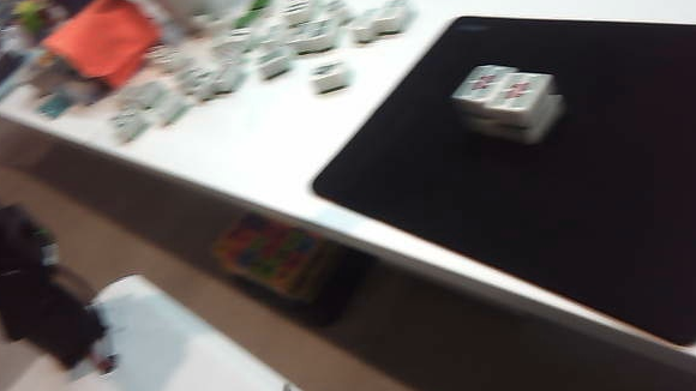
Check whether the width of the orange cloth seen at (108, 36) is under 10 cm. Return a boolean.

False

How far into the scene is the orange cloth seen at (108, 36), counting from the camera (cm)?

94.4 cm

